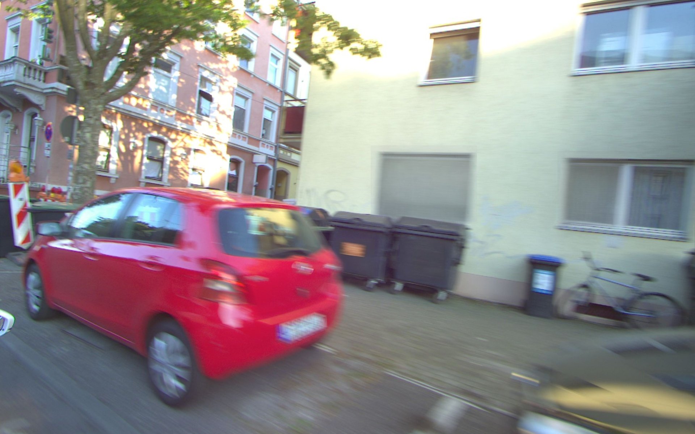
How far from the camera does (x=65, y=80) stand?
7306 millimetres

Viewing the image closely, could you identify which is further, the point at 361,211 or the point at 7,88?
the point at 7,88

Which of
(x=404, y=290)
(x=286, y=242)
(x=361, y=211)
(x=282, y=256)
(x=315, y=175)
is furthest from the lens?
(x=315, y=175)

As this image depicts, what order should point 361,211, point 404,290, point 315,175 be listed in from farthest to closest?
point 315,175 > point 361,211 > point 404,290

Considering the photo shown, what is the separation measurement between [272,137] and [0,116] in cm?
1369

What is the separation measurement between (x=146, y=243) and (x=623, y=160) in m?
7.49

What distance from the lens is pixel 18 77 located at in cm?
1376

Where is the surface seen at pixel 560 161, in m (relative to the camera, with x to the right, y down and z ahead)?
(3.96, -1.17, 6.71)

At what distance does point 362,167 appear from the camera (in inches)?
337

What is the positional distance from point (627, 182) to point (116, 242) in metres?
7.71

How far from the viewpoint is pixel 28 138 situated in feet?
50.8

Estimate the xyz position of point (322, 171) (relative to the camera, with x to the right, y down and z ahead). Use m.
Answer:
(-0.68, -1.35, 9.09)

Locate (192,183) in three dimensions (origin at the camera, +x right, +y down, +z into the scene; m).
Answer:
(-9.37, -2.51, 21.30)

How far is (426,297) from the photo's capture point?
274 inches

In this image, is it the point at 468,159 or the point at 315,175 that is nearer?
the point at 468,159

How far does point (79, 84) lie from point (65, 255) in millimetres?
4755

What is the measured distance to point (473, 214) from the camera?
7384 mm

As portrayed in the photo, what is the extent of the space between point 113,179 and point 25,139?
3.71 meters

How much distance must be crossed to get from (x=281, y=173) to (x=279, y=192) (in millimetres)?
1354

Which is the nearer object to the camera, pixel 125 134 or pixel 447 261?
pixel 447 261

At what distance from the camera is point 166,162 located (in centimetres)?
1833

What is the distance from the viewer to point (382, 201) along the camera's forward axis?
8368 millimetres

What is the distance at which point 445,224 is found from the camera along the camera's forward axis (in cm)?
665
